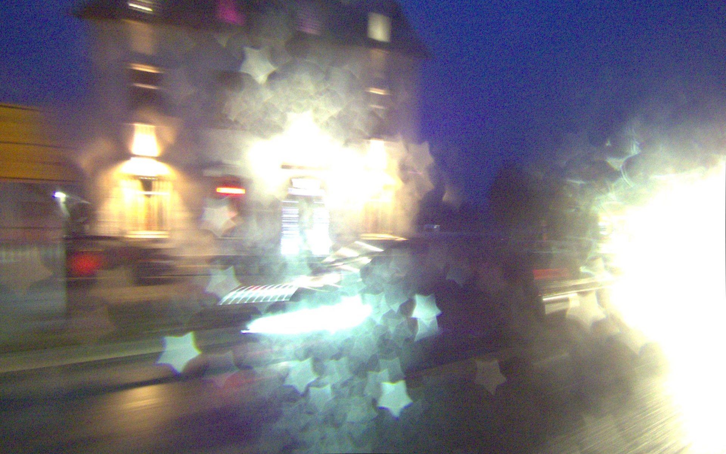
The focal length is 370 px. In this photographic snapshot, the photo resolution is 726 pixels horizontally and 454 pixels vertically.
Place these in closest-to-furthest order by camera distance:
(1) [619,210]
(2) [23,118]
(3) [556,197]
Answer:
(2) [23,118], (1) [619,210], (3) [556,197]

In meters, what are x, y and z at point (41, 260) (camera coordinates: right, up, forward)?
(-4.07, -0.37, 4.67)

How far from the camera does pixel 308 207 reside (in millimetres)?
16088

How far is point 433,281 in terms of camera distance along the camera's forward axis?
3573 mm

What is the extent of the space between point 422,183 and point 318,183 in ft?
15.2

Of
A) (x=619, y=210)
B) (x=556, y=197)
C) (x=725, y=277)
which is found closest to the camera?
(x=725, y=277)

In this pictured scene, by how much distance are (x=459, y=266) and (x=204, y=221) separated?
1320 centimetres

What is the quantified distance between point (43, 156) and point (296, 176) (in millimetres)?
11069

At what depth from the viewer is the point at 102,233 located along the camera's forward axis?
14.3m

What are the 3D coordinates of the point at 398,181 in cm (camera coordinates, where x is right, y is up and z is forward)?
(146, 207, 1670)

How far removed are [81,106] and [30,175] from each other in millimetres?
1030

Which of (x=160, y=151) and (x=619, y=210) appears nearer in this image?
(x=160, y=151)

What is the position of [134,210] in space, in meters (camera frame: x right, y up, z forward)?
(-9.10, 0.72, 14.62)

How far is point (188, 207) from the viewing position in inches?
586

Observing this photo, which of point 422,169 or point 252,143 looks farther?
point 422,169

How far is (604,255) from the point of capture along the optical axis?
25.4 meters

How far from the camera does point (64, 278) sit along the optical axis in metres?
4.73

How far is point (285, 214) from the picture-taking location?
51.5 ft

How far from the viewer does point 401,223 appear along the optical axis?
16.9 m

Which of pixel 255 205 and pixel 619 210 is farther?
pixel 619 210

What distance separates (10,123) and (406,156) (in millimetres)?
13793

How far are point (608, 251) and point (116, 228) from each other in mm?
28389

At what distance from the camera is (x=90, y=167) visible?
494 centimetres
